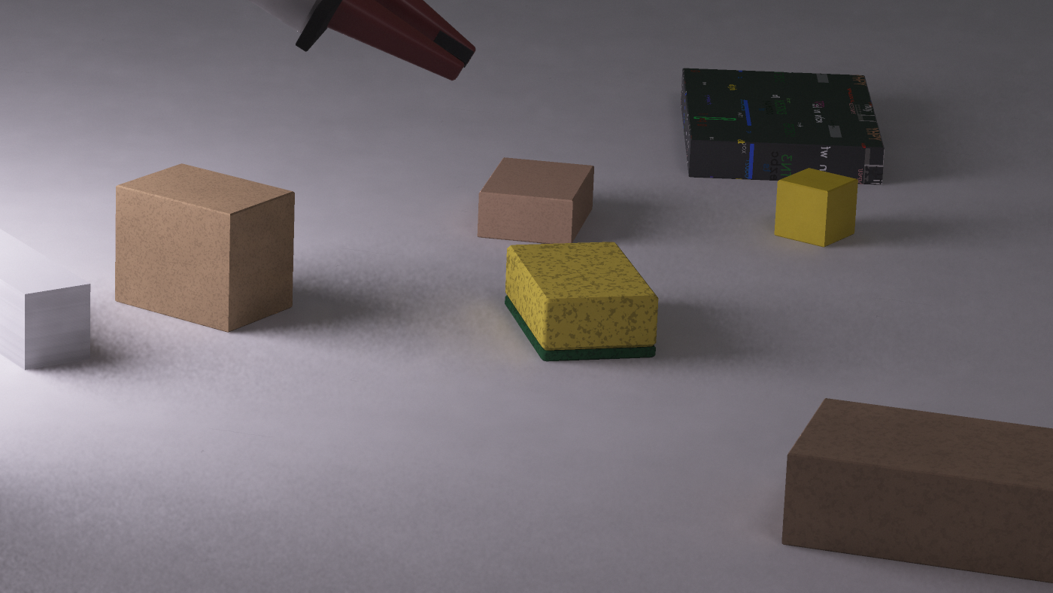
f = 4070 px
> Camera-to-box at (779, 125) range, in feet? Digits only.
8.4
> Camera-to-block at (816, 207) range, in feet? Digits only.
7.9
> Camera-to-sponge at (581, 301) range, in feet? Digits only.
7.2
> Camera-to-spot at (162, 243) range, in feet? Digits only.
7.3
